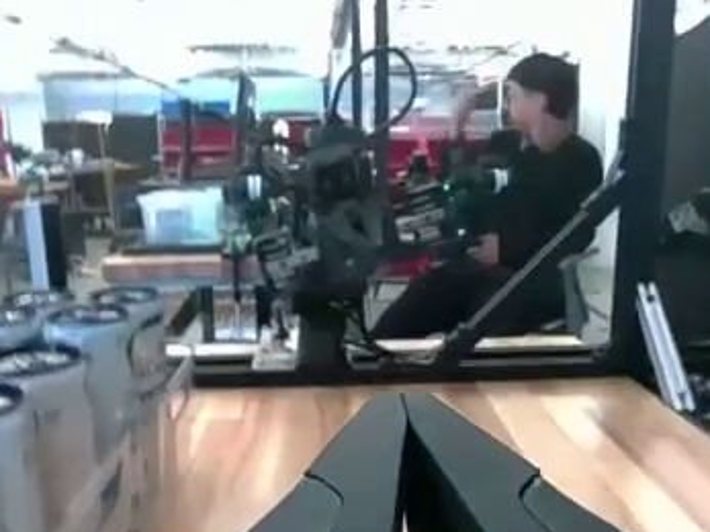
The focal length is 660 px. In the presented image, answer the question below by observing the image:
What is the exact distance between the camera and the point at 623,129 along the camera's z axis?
2.484ft

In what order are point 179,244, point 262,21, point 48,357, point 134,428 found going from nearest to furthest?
point 48,357 < point 134,428 < point 179,244 < point 262,21

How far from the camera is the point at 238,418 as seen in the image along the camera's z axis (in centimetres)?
67.8

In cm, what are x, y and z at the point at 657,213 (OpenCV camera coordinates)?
(34.3, -5.8, 75.6)

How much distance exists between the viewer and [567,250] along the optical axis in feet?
2.556

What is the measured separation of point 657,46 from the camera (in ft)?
2.405

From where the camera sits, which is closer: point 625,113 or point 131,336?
point 131,336

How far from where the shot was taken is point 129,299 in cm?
49.0

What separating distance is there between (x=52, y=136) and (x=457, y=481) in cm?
419.3

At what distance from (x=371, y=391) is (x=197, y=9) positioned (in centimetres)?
349.8

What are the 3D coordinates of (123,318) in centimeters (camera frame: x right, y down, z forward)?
(-15.7, 3.6, 44.7)

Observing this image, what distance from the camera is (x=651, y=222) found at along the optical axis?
75.8 centimetres

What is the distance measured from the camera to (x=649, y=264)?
30.02 inches

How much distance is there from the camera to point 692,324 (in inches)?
36.08

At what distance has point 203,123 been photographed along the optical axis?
3817 mm

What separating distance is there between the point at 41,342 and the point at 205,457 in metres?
0.230

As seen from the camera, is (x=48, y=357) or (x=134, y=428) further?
(x=134, y=428)

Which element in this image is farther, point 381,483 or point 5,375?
point 5,375

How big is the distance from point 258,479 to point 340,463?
501mm

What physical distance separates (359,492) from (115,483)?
0.342 m

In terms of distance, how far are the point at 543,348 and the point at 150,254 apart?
1.373m

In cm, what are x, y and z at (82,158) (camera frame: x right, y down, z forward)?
(-154.9, -60.7, 379.4)

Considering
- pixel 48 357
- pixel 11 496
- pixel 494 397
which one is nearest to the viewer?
pixel 11 496
